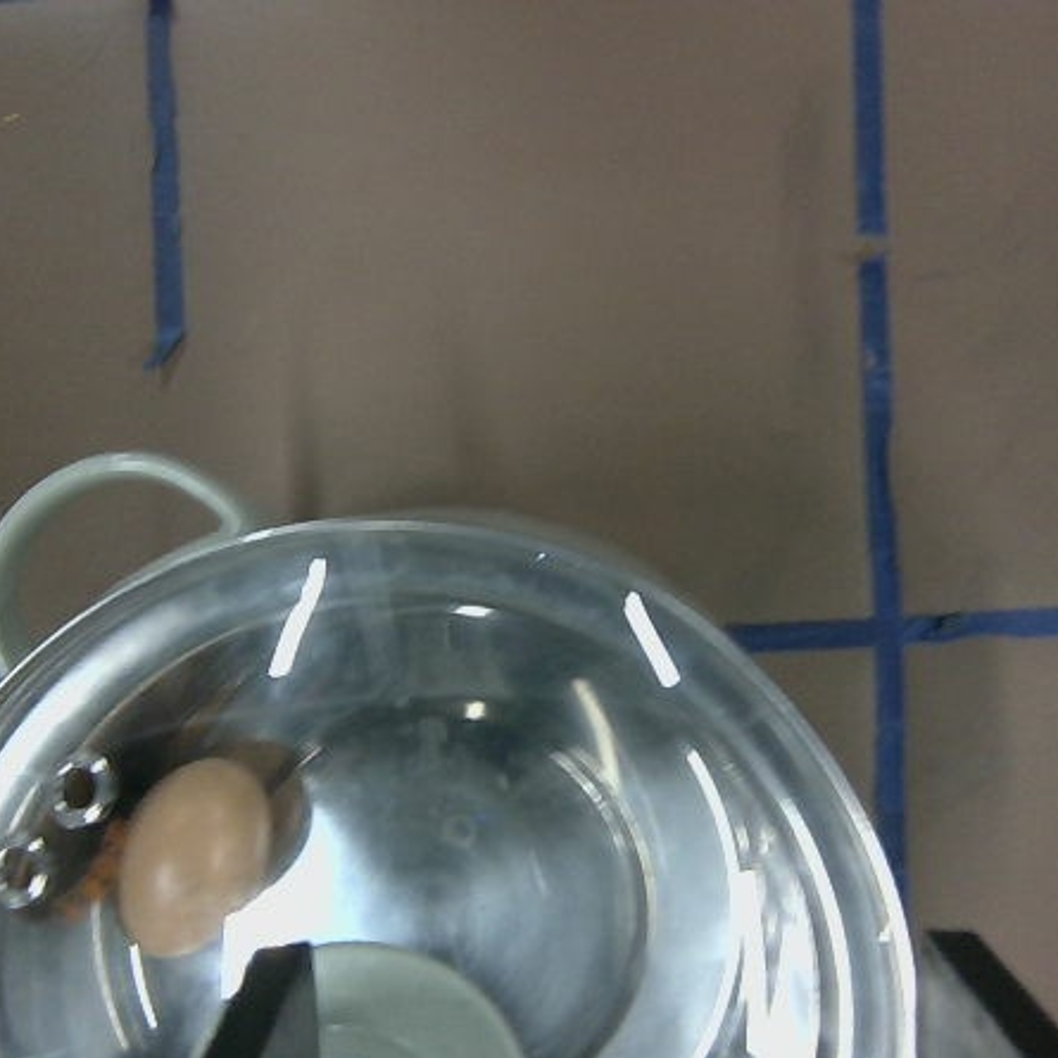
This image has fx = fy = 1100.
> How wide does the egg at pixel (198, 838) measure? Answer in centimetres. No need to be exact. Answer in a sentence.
The width of the egg at pixel (198, 838) is 4cm.
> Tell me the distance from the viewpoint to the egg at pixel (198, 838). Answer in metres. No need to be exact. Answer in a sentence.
The range from the camera to the egg at pixel (198, 838) is 0.31m.
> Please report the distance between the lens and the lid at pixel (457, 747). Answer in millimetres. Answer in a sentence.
The lid at pixel (457, 747) is at a depth of 346mm.
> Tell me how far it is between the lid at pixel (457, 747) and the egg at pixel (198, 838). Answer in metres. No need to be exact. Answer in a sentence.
From the lid at pixel (457, 747) to the egg at pixel (198, 838) it is 0.08m.
